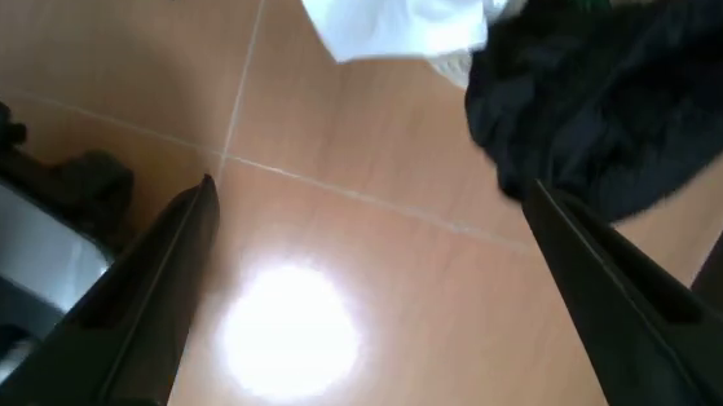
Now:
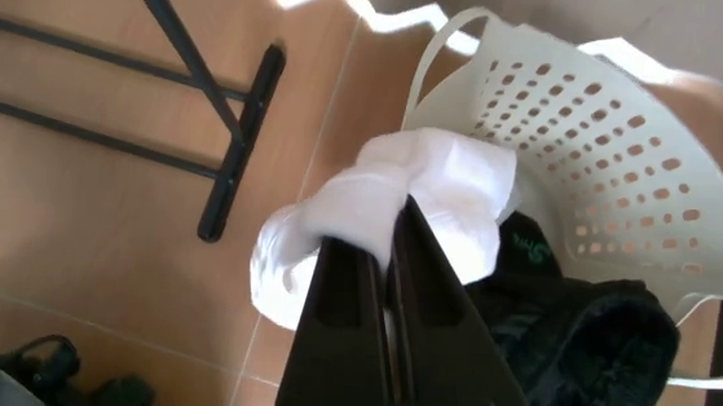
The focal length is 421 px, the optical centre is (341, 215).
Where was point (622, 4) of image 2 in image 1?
out of view
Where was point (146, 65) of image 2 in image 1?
out of view
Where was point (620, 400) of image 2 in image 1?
[680, 147]
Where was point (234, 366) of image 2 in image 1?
[216, 145]
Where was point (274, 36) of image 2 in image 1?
out of view
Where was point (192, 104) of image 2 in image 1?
out of view
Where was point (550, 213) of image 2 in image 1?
out of view
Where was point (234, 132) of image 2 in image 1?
out of view
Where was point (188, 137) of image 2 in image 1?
out of view
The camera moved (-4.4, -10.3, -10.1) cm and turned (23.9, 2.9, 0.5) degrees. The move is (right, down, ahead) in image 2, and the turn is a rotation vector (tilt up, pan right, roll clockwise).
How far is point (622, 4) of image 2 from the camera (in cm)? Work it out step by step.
Match in image 1: out of view, so can't triangulate
Depth by eye ~ 70.2 cm
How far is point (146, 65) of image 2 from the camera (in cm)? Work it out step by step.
Match in image 1: out of view, so can't triangulate
Depth by eye ~ 83.8 cm
